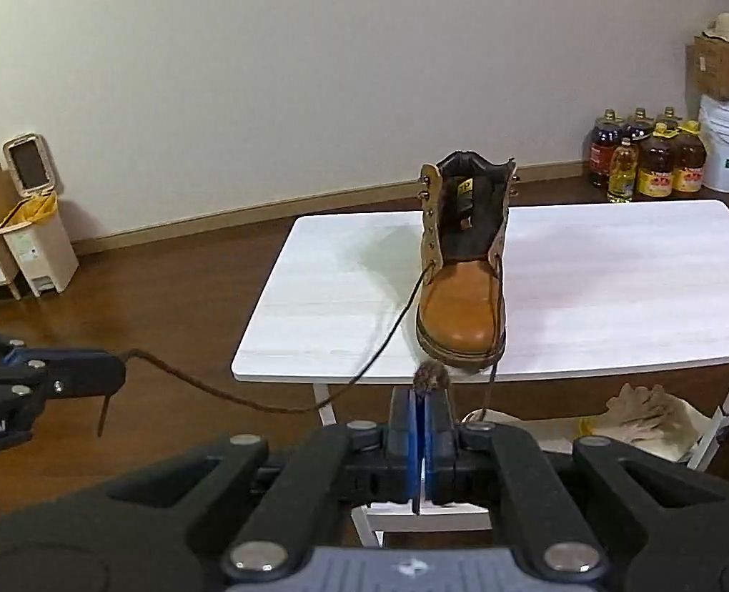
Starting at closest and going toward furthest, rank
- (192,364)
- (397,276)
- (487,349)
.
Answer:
(487,349)
(397,276)
(192,364)

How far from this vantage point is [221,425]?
4.609ft

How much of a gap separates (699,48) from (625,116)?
48.0cm

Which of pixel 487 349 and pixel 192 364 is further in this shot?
pixel 192 364

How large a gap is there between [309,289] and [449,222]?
9.00 inches

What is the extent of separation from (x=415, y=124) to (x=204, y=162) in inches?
36.05

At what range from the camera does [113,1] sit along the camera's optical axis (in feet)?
5.725

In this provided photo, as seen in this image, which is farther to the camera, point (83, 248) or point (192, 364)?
point (83, 248)

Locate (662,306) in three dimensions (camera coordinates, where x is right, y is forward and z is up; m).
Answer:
(0.385, 0.612, -0.015)

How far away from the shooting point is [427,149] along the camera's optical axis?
7.114 ft

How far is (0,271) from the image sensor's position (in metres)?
2.019

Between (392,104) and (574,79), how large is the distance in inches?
30.74

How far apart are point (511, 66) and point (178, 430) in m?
1.800

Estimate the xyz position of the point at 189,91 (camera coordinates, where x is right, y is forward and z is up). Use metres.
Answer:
(-0.739, 1.994, 0.829)

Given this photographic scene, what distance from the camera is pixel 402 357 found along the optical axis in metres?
0.617

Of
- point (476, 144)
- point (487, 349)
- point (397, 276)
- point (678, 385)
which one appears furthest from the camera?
point (476, 144)

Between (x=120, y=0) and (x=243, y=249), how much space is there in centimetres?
118.4

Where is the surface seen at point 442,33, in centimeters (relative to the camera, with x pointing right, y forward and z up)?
(28.5, 187.6, 102.5)

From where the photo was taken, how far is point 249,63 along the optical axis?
1935 mm

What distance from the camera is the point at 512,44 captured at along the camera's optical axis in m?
1.894

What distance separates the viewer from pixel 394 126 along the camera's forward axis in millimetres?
2103

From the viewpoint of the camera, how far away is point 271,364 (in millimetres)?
638

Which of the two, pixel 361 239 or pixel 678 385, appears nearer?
pixel 361 239
